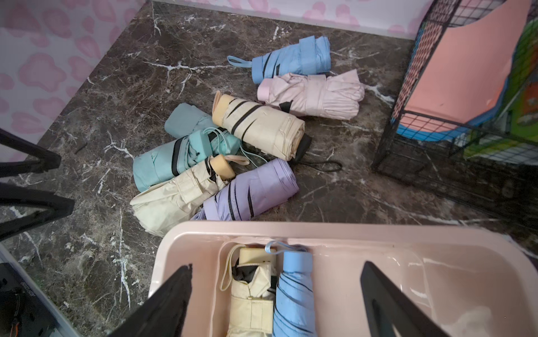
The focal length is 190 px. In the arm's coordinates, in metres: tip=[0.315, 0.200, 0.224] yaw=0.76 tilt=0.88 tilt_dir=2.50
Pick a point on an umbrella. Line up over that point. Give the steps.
Umbrella: pixel (312, 95)
Spot straight below the gripper: (295, 263)
Offset right in the image ~ 0.041 m
Offset up in the image ~ 0.239 m
Image right, in the arm's axes = (cos(yaw), sin(yaw)) = (cos(0.76), sin(0.76)) = (0.725, 0.689)
Image up, in the arm's axes = (-sin(yaw), cos(yaw)) = (-0.689, 0.725)
Move = offset right * image right + offset up * image up = 0.041 * (0.725, 0.689) + 0.239 * (-0.689, 0.725) = (-0.135, 0.202) m
Goal = tip + move = (0.315, 0.200) + (-0.135, 0.202) = (0.180, 0.402) m
Length of the move = sqrt((-0.135)**2 + 0.202**2) = 0.243 m
Lined up already (within 0.02 m)? 0.243 >= 0.02, so no
